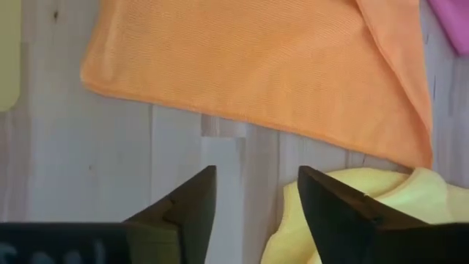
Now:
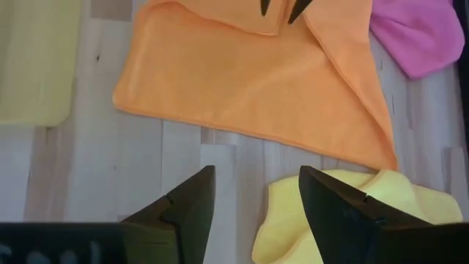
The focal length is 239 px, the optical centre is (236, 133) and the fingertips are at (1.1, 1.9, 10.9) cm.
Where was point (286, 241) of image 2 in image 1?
[301, 252]
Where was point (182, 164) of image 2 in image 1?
[178, 162]
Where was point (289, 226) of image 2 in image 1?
[305, 235]
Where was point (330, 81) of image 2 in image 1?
[364, 57]
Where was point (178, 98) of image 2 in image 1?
[171, 76]
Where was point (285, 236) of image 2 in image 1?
[300, 245]
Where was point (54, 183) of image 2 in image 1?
[8, 186]
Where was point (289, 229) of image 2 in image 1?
[306, 238]
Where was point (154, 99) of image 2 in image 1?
[138, 78]
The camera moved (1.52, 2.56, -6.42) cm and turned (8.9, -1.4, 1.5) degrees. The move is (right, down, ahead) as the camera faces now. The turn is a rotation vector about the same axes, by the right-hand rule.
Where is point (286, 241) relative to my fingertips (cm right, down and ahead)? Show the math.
Match in image 1: (301, 252)
Lens distortion: small
Without the rotation = (301, 252) rotated by (-8.9, 1.4, -1.5) degrees = (318, 302)
Parallax in y = 302 − 241 = 61 px
Pixels from centre = 302 − 133 = 169 px
Depth = (focal length × move down − pixels from centre × move ahead) / parallax = (239 × 2.56 − 169 × (-6.42)) / 61 = (611.84 − (-1084.98)) / 61 = 1696.82 / 61 = 27.8 cm
Right of the camera = (x − centre x) × depth / focal length = (286 − 236) × 27.8 / 239 = 5.8 cm
Down from the camera = (y − centre y) × depth / focal length = (241 − 133) × 27.8 / 239 = 12.6 cm
Offset = (right, down, depth) − fingertips = (5.8, 12.6, 27.8) − (1.1, 1.9, 10.9) = (4.7, 10.7, 16.9) cm
Between the fingers? no
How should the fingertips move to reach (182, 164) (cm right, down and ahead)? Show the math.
Match in image 1: (178, 162)
Lens distortion: small
Without the rotation = (178, 162) rotated by (-8.9, 1.4, -1.5) degrees = (184, 202)
Parallax in y = 202 − 164 = 38 px
Pixels from centre = 202 − 133 = 69 px
Depth = (focal length × move down − pixels from centre × move ahead) / parallax = (239 × 2.56 − 69 × (-6.42)) / 38 = (611.84 − (-442.98)) / 38 = 1054.82 / 38 = 27.8 cm
Right of the camera = (x − centre x) × depth / focal length = (182 − 236) × 27.8 / 239 = -6.3 cm
Down from the camera = (y − centre y) × depth / focal length = (164 − 133) × 27.8 / 239 = 3.6 cm
Offset = (right, down, depth) − fingertips = (-6.3, 3.6, 27.8) − (1.1, 1.9, 10.9) = (-7.4, 1.7, 16.9) cm
Between the fingers? no
